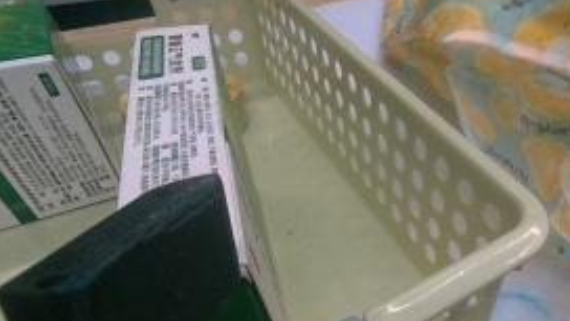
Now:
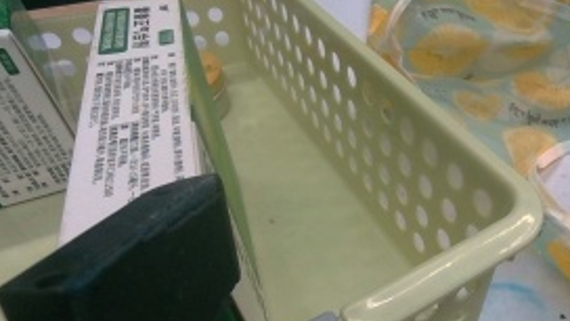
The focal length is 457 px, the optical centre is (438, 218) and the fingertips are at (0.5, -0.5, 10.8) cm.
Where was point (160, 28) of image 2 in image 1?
[192, 54]
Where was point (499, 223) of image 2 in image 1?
[508, 235]
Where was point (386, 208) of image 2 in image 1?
[399, 221]
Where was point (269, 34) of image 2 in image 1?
[287, 55]
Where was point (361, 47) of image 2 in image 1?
[376, 68]
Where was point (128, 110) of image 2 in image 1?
[168, 131]
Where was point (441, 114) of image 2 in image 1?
[450, 131]
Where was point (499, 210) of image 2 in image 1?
[508, 223]
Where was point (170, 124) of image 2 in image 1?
[206, 144]
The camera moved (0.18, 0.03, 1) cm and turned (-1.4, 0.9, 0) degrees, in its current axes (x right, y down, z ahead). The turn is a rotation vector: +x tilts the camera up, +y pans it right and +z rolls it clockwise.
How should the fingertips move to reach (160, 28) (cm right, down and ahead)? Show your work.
Match in image 1: (192, 54)
Lens distortion: small, but the point shifts too little to triangulate reliably
Depth by eye ≈ 15.7 cm
Right of the camera ≈ -9.7 cm
Down from the camera ≈ -6.6 cm
Offset = (right, down, depth) - fingertips = (-9.7, -6.6, 15.7) - (0.5, -0.5, 10.8) = (-10.2, -6.1, 4.9) cm
Would closing now pinch that exact spot? no
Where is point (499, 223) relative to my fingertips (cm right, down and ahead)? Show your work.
Match in image 1: (508, 235)
Lens distortion: small
Corrected for the turn = (508, 235) rotated by (1.4, -0.9, 0) degrees = (501, 224)
Shift in x = 501 - 499 = 2 px, too small to triangulate
Depth by eye ≈ 12.1 cm
Right of the camera = (x - centre x) · depth / focal length = (499 - 438) · 12.1 / 457 = 1.6 cm
Down from the camera = (y - centre y) · depth / focal length = (223 - 218) · 12.1 / 457 = 0.1 cm
Offset = (right, down, depth) - fingertips = (1.6, 0.1, 12.1) - (0.5, -0.5, 10.8) = (1.1, 0.6, 1.3) cm
Would closing now pinch that exact spot? maybe
